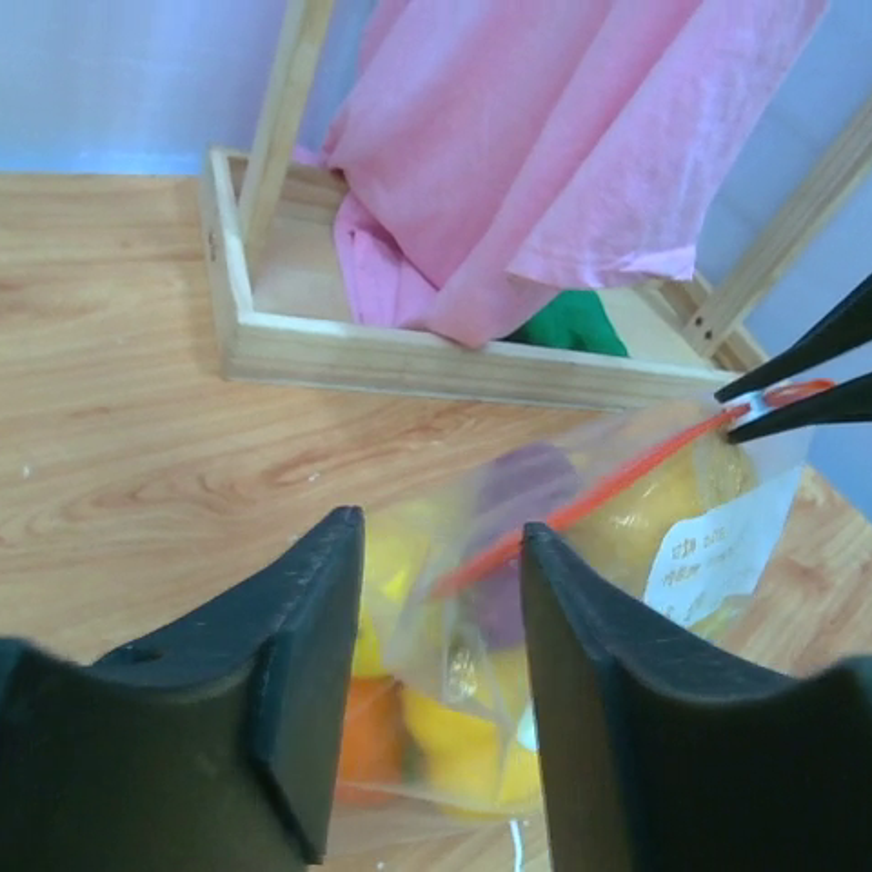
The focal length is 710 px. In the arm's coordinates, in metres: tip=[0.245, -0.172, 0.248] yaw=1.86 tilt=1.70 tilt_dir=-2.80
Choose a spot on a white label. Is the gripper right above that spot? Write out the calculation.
White label: pixel (714, 554)
Spot straight below the gripper: (236, 868)
Error right in the picture ≈ 0.123 m
Error up in the picture ≈ 0.066 m
Picture right, in the arm's axes = (cos(yaw), sin(yaw)) = (cos(1.86), sin(1.86)) = (-0.285, 0.958)
Picture up, in the arm's axes = (-sin(yaw), cos(yaw)) = (-0.958, -0.285)
Move = error right × picture right + error up × picture up = 0.123 × (-0.285, 0.958) + 0.066 × (-0.958, -0.285) = (-0.098, 0.099) m
New position = tip + move = (0.245, -0.172) + (-0.098, 0.099) = (0.147, -0.073) m
Length of the move = √((-0.098)² + 0.099²) = 0.139 m
Lined up (within 0.02 m)? 0.139 ≥ 0.02, so no
